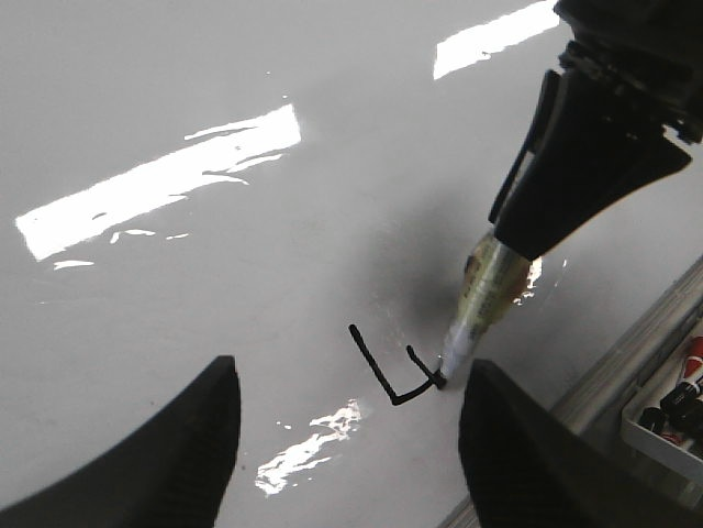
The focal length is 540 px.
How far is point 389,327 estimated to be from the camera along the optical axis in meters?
0.268

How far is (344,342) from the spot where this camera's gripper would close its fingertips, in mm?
141

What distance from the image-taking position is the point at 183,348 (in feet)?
0.750

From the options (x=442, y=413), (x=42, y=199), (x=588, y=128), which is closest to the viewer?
(x=588, y=128)

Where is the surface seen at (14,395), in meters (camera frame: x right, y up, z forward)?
(-0.125, -0.057, 0.203)

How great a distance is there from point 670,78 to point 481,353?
156 millimetres

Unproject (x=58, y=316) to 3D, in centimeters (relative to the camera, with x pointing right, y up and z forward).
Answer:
(-11.7, -2.9, 21.7)

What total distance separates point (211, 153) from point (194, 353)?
0.097 metres

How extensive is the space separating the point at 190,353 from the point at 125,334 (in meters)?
0.027

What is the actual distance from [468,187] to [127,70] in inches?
7.57

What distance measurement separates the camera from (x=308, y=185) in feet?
0.918

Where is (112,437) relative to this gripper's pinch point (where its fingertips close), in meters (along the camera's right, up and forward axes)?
(-0.091, -0.041, 0.092)

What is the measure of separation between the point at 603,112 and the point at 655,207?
21.4 centimetres

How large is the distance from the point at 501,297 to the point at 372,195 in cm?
8.7

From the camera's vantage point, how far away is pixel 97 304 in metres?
0.223

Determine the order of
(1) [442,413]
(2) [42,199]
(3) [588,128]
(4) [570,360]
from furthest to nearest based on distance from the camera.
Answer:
(4) [570,360]
(1) [442,413]
(2) [42,199]
(3) [588,128]

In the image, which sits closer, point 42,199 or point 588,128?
point 588,128

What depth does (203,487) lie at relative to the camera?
0.292 ft

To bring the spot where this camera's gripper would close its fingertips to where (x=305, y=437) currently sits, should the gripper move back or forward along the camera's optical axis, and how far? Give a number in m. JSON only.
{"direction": "forward", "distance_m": 0.116}

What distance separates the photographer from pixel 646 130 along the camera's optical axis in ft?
0.637

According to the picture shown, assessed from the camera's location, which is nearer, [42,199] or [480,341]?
[42,199]

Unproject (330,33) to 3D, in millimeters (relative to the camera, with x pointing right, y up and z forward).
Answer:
(-13, 122, 319)

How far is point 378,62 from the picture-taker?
32.6cm

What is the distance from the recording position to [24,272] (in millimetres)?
219

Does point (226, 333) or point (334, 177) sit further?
point (334, 177)

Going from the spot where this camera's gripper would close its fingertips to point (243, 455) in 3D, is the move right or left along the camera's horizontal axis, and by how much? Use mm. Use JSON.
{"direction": "left", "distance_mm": 44}

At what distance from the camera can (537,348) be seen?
297 mm
